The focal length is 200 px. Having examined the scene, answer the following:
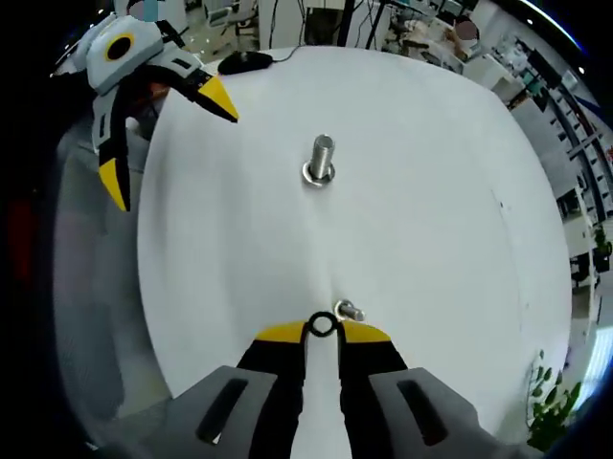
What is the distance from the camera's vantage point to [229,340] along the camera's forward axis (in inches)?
6.91

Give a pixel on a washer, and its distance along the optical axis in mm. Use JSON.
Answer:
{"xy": [323, 325], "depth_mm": 187}

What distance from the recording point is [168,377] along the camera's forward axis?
5.94 inches

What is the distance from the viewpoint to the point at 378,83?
0.987 ft

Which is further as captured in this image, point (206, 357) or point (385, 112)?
point (385, 112)

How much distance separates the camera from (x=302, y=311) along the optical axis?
19.1cm

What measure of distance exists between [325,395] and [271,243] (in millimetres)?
177

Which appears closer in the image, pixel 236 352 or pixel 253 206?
pixel 236 352

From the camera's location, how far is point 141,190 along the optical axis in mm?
209

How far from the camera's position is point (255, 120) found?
0.815ft

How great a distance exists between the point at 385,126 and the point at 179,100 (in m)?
0.373

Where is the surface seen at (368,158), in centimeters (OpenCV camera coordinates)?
(7.1, -9.8, 24.5)

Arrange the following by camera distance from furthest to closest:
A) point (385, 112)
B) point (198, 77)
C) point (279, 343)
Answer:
point (385, 112)
point (198, 77)
point (279, 343)

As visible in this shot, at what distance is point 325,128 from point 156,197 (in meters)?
0.248

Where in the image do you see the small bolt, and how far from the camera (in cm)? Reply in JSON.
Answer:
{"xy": [347, 309], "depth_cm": 18.3}

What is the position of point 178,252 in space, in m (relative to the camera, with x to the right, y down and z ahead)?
(-0.154, 0.022, 0.194)

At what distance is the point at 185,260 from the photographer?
0.193 metres

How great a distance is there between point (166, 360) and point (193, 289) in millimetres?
106

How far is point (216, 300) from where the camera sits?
0.186 meters
